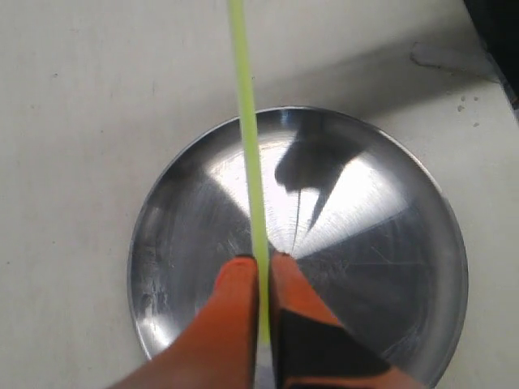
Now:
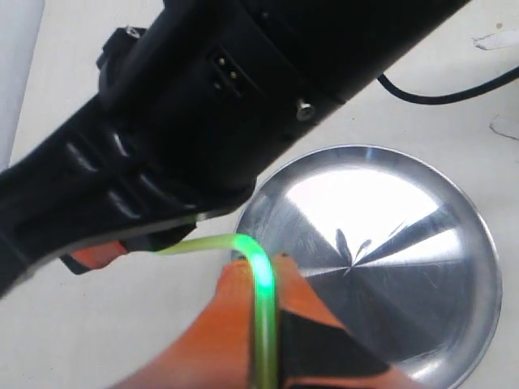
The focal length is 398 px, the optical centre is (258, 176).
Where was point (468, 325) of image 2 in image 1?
[435, 298]
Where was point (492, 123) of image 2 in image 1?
[412, 53]
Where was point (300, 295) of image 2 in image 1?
on the gripper
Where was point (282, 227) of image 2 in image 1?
[194, 233]
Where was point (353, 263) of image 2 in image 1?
[291, 257]
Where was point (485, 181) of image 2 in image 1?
[417, 123]
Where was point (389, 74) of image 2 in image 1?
[283, 14]
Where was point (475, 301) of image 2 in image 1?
[437, 267]
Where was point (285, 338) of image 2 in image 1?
on the gripper
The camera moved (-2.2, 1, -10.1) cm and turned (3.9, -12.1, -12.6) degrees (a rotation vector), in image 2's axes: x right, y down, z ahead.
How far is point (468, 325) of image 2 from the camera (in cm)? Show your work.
Match in image 1: (435, 298)
Lens distortion: small
Without the rotation = (435, 298) rotated by (-3.9, 12.1, 12.6) degrees = (513, 397)
Shift in y = 397 - 325 = 72 px
Pixels from centre = 397 - 176 = 221 px
Depth = (focal length × move down - pixels from centre × move ahead) / shift = (398 × 1 - 221 × (-10.1)) / 72 = (398 - (-2232.1)) / 72 = 2630.1 / 72 = 36.5 cm
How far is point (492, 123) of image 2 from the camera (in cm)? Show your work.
Match in image 1: (412, 53)
Lens distortion: small
Without the rotation = (412, 53) rotated by (-3.9, 12.1, 12.6) degrees = (539, 119)
Shift in x = 539 - 492 = 47 px
Pixels from centre = 539 - 258 = 281 px
Depth = (focal length × move right - pixels from centre × move ahead) / shift = (398 × (-2.2) - 281 × (-10.1)) / 47 = (-875.6 - (-2838.1)) / 47 = 1962.5 / 47 = 41.8 cm
